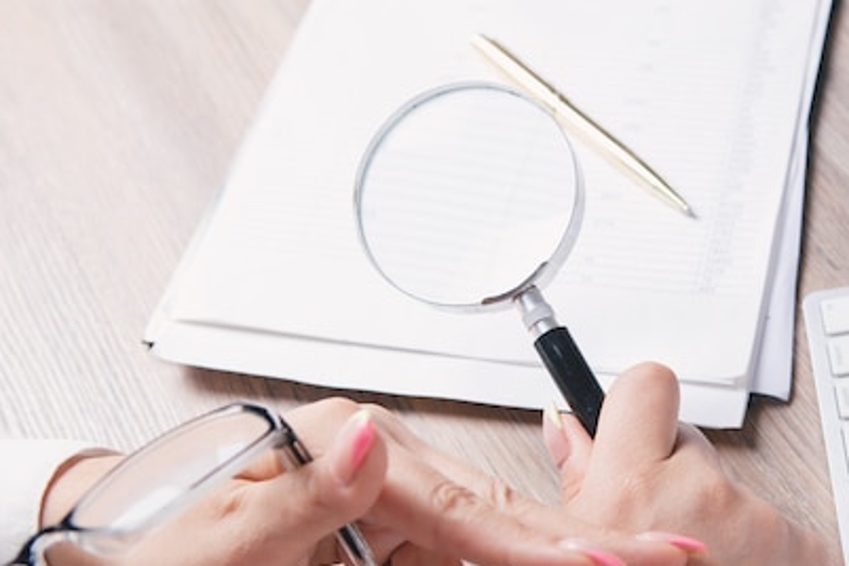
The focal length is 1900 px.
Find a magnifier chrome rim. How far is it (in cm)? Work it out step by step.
Pixel: (541, 269)
Opposite edges: (391, 115), (550, 279)
Span in the image = sqrt((550 - 391)^2 + (279 - 115)^2) = 228 px
Actual span: about 7.8 cm
Distance from the camera = focal length * actual span / span in the image = 1900 * 7.8 / 228 = 65.0 cm
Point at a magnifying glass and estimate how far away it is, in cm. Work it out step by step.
Pixel: (478, 214)
Opposite edges: (414, 100), (592, 434)
Span in the image = sqrt((592 - 414)^2 + (434 - 100)^2) = 378 px
Actual span: about 13.0 cm
Distance from the camera = focal length * actual span / span in the image = 1900 * 13.0 / 378 = 65.3 cm
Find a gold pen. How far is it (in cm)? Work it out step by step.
Pixel: (577, 121)
Opposite edges: (476, 36), (695, 216)
Span in the image = sqrt((695 - 476)^2 + (216 - 36)^2) = 283 px
Actual span: about 10.5 cm
Distance from the camera = focal length * actual span / span in the image = 1900 * 10.5 / 283 = 70.5 cm
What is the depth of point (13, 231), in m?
0.71
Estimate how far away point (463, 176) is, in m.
0.66
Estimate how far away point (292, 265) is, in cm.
68.3
